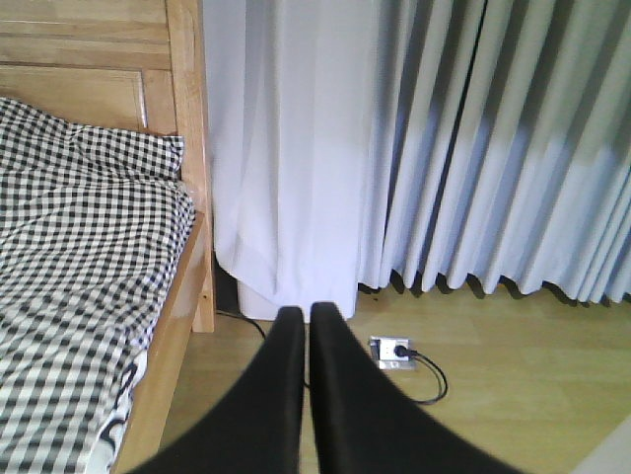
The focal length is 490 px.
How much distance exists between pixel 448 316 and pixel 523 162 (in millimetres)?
521

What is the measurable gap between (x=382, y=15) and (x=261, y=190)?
0.51 metres

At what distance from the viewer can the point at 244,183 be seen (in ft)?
4.14

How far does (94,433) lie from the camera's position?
53.4cm

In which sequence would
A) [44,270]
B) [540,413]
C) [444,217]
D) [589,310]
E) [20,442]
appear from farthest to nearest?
[589,310]
[444,217]
[540,413]
[44,270]
[20,442]

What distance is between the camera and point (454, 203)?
1.44m

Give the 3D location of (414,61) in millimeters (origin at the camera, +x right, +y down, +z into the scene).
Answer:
(283, -400, 1265)

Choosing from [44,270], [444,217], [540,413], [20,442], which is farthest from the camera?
[444,217]

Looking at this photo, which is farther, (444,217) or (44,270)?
(444,217)

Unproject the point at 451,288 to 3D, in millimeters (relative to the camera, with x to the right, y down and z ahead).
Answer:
(499, 244, 1674)

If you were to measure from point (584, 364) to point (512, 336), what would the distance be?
0.20m

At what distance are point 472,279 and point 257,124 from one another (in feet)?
3.20

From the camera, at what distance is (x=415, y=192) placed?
146.1 centimetres

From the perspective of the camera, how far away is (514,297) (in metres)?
1.66

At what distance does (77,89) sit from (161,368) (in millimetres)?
632

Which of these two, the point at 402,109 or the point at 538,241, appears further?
the point at 538,241

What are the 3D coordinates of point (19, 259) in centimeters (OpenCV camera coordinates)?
(-46.4, 6.8, 80.3)

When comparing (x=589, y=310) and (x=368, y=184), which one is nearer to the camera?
(x=368, y=184)

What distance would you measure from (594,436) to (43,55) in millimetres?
1535

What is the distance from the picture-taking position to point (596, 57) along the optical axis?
1.29 metres

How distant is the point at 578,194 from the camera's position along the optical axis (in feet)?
4.75

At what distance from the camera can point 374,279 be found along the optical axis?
1561 mm

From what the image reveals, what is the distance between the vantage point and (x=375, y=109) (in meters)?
1.25
